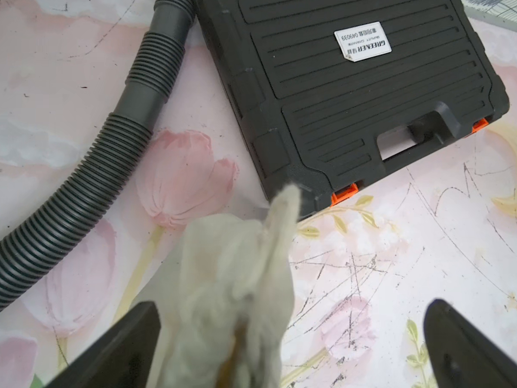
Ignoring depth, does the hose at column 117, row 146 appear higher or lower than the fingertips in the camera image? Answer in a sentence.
In the camera image, the hose at column 117, row 146 appears higher than the fingertips.
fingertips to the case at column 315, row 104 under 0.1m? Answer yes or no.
No
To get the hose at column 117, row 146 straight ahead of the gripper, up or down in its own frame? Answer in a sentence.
For pointing at the hose at column 117, row 146, the required vertical shift in gripper coordinates is down.
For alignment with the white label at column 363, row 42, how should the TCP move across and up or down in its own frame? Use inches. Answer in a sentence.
To line the gripper up with the white label at column 363, row 42 in its own frame, it should move 3.5in to the right and 1.6in up.
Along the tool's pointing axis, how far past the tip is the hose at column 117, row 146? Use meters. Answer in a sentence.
The approach depth from the fingertips to the hose at column 117, row 146 is about 0.199m.
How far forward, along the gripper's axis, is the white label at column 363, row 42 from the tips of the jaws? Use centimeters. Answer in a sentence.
The approach depth from the fingertips to the white label at column 363, row 42 is about 31.2cm.
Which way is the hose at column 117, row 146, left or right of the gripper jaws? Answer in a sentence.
To reach the hose at column 117, row 146, the hand has to go left.
